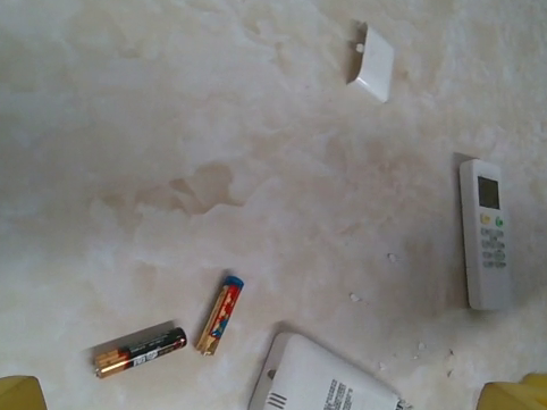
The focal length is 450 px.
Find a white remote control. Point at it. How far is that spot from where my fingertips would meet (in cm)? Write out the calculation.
Where the fingertips would meet: pixel (260, 402), depth ≈ 9.4 cm
White remote control: pixel (487, 249), depth ≈ 38.2 cm
Ahead = object depth − fingertip depth = 38.2 − 9.4 = 28.8 cm
Right of the fingertips ≈ 19.8 cm
Down from the fingertips ≈ -2.5 cm
Straight-line distance = √(ahead² + right² + down²) = √(28.8² + 19.8² + (-2.5)²) = 35.0 cm
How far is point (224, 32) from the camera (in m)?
0.260
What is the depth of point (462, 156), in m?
0.405
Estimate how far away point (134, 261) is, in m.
0.214
